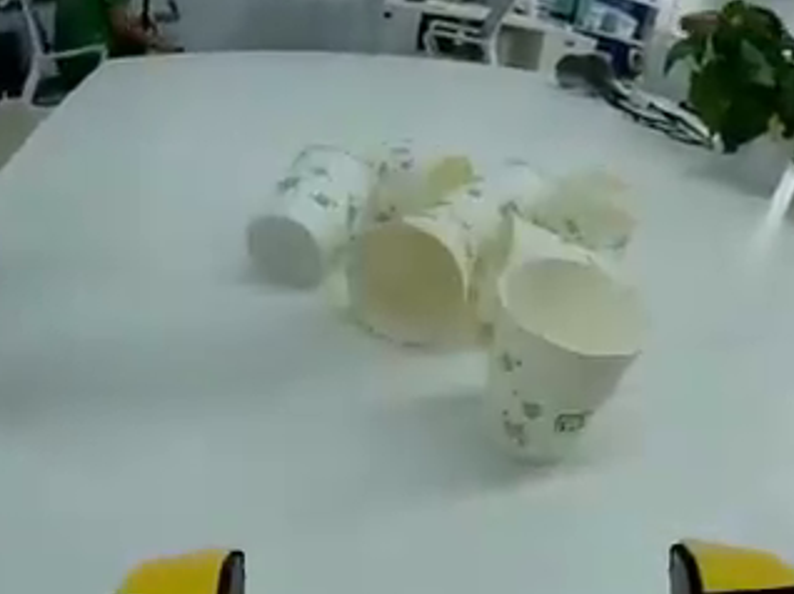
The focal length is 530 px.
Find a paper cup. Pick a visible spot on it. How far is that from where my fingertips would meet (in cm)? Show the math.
Where the fingertips would meet: pixel (444, 510), depth ~ 12.4 cm
Paper cup: pixel (560, 385), depth ~ 21.6 cm
Forward = object depth - fingertip depth = 21.6 - 12.4 = 9.2 cm
Right of the fingertips ~ 4.7 cm
Down from the fingertips ~ -1.7 cm
Total distance = sqrt(forward**2 + right**2 + down**2) = sqrt(9.2**2 + 4.7**2 + (-1.7)**2) = 10.5 cm
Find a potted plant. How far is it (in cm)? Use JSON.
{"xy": [760, 86], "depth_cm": 66.5}
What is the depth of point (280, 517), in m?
0.207
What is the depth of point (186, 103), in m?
0.621
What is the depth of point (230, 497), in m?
0.209
